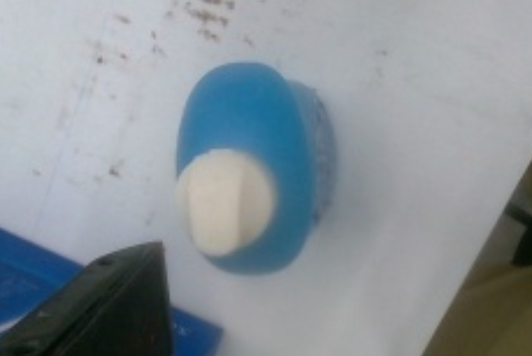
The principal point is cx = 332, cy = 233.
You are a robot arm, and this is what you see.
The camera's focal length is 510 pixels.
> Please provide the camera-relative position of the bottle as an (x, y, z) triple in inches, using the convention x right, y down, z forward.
[-1.0, -1.0, 6.6]
